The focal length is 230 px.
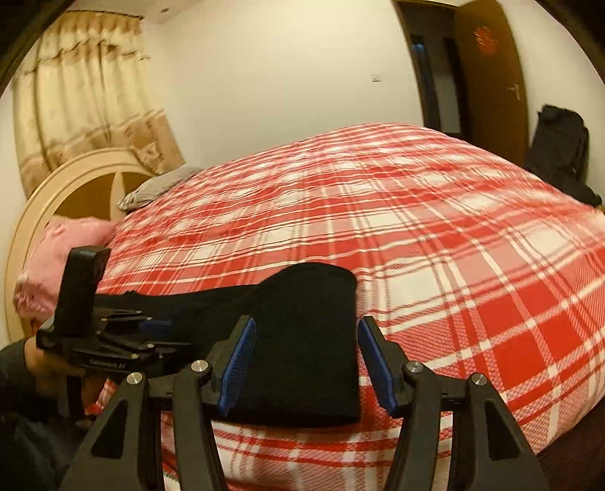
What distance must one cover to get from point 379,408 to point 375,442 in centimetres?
2.4

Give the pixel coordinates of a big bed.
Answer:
(434, 234)

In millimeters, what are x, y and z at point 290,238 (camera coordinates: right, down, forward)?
(-21, -32, 355)

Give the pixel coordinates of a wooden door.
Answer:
(491, 87)

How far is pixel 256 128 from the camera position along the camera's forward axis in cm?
206.0

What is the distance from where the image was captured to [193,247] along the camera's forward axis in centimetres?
45.0

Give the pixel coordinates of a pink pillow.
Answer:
(56, 257)

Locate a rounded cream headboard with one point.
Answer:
(56, 188)

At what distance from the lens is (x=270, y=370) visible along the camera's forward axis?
0.15 meters

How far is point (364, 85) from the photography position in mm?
1762

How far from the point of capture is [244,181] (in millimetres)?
796

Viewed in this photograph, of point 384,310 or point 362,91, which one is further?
point 362,91

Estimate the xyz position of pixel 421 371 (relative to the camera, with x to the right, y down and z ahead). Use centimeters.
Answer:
(4.3, 4.2, 7.1)

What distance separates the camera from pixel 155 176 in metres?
1.48

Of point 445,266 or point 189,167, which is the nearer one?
point 445,266

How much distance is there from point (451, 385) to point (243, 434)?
0.16 meters

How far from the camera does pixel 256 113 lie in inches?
77.38

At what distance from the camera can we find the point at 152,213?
856 millimetres

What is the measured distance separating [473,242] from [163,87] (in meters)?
2.68

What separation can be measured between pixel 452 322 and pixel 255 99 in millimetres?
2465

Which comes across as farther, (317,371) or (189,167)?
(189,167)
